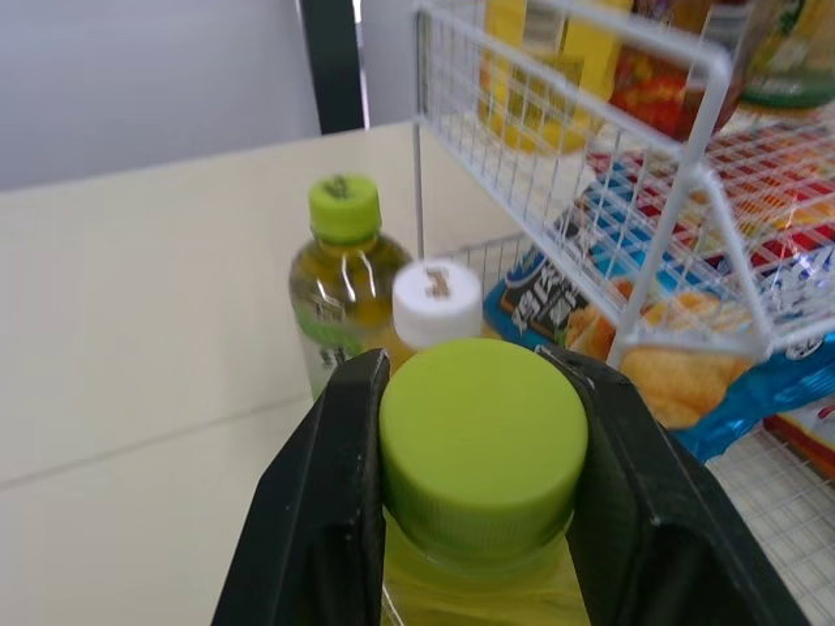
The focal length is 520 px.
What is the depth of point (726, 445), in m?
0.228
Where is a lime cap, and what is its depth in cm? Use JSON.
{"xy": [343, 201], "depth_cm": 21.3}
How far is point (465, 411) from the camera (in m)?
0.075
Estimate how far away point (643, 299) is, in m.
0.137
